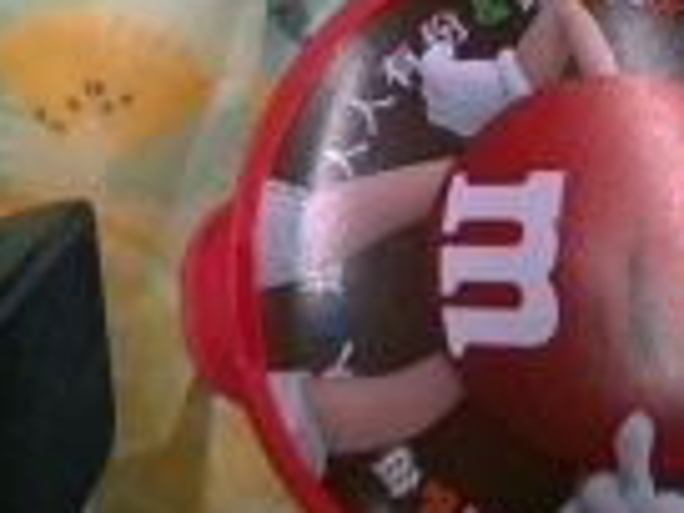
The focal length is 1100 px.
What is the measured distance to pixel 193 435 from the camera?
0.154 m

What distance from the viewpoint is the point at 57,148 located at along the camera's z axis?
0.489 feet

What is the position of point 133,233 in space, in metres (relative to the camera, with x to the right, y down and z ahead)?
(-0.027, -0.003, 0.150)

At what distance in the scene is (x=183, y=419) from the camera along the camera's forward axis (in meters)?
0.152

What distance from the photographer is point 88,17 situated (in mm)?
145

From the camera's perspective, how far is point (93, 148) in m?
0.149

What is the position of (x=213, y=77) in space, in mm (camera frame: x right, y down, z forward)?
(-17, -24, 147)

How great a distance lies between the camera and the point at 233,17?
0.145 m

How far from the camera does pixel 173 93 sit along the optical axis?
0.147 m

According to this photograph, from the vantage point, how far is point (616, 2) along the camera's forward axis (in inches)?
3.50

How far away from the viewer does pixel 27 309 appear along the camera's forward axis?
0.082m
